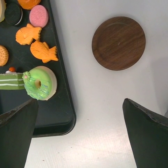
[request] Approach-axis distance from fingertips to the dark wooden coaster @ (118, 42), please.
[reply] 130mm or so.
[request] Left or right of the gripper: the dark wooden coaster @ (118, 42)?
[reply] From what I can see, right.
